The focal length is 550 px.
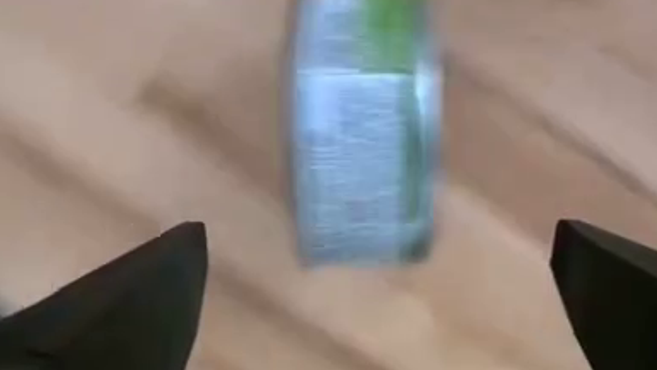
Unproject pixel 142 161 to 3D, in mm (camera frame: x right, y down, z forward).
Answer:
(-79, -10, 234)

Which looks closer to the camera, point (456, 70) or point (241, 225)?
point (456, 70)

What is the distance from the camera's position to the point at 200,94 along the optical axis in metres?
0.218

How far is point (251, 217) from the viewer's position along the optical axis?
0.237 meters

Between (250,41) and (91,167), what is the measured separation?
3.65 inches

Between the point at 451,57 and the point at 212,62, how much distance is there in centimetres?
9.0

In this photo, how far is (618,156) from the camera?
0.203 metres

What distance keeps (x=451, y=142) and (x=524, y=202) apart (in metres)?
0.038

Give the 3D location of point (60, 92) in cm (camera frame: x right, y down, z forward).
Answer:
(-11.1, -3.8, 22.6)

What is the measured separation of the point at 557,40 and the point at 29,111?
0.695 feet

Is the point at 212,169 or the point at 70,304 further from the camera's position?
the point at 212,169

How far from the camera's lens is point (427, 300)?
0.793ft

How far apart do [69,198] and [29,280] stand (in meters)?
0.055

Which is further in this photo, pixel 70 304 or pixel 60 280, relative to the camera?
pixel 60 280

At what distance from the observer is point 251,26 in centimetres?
20.3

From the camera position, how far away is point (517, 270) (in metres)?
0.229

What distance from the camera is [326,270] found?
24.3cm

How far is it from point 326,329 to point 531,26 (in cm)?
15.6

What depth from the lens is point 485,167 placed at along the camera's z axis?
21.3cm

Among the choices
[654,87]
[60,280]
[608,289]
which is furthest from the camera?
[60,280]

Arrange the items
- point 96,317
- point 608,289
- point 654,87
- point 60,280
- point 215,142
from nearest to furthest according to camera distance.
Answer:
point 96,317 → point 608,289 → point 654,87 → point 215,142 → point 60,280

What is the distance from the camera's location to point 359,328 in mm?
253

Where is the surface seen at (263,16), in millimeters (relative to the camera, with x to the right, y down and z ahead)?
(-24, -63, 201)
